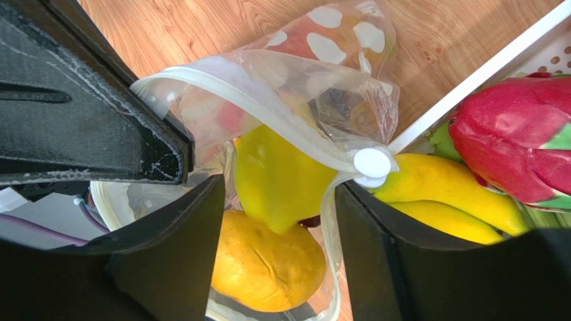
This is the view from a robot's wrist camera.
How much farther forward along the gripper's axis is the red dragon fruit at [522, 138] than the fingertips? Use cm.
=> approx. 4.4 centimeters
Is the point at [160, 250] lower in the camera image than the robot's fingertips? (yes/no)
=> yes
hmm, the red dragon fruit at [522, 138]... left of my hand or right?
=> right
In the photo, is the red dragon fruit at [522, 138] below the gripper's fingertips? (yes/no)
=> no
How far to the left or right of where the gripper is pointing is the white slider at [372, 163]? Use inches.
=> 1.5 inches right
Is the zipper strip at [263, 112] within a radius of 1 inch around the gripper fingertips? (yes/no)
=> no
